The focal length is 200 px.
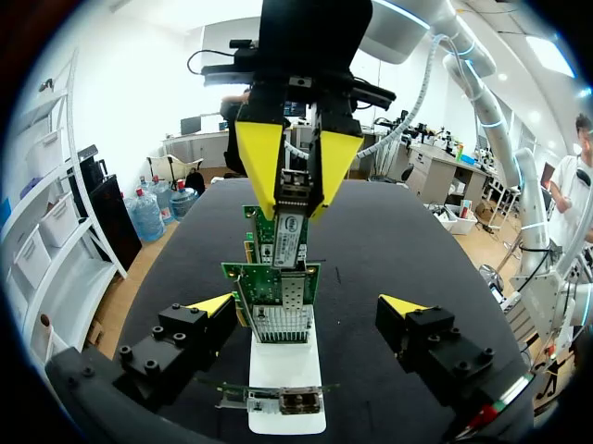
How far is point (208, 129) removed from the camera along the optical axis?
89.06 inches

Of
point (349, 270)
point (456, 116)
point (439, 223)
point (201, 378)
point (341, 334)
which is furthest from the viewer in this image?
point (456, 116)

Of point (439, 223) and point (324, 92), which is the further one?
point (439, 223)

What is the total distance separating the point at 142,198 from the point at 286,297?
1.797 metres

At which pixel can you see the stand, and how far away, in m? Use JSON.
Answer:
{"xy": [284, 375], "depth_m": 0.172}

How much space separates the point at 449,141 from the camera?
6.899ft

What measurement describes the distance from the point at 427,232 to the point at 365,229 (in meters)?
0.174

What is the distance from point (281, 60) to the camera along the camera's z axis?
0.353ft

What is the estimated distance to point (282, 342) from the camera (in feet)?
0.656

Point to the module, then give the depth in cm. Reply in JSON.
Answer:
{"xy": [296, 195], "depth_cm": 9.5}

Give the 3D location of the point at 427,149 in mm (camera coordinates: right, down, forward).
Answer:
(1371, -866, 1759)

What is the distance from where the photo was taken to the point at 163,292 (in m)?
0.243

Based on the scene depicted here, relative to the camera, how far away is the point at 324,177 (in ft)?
0.346

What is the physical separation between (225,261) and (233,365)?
18.6cm

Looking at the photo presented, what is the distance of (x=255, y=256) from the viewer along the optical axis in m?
0.212

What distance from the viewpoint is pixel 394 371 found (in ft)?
0.569

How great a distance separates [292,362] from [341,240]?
9.86 inches

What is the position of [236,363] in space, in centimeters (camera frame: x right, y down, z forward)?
(-8.2, 16.4, 17.8)

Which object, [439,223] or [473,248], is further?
[473,248]
